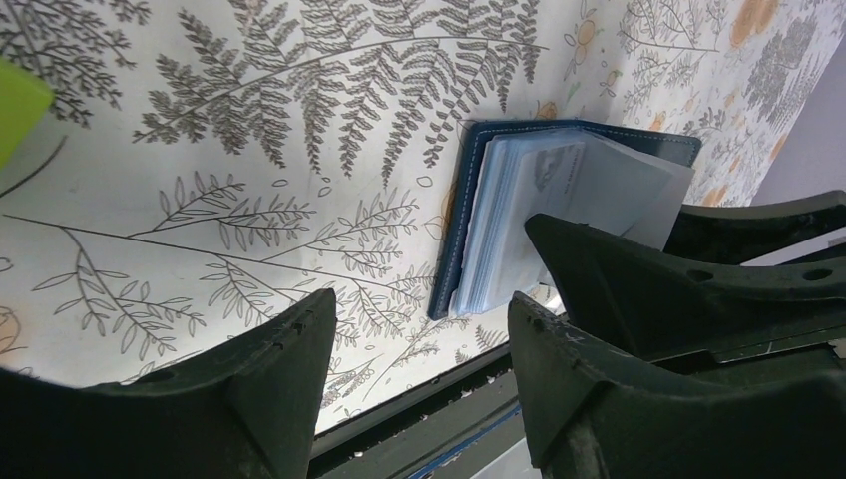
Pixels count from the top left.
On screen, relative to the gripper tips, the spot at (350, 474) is lower.
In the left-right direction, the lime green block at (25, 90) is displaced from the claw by 74 millimetres left.
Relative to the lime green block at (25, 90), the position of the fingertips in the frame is lower.
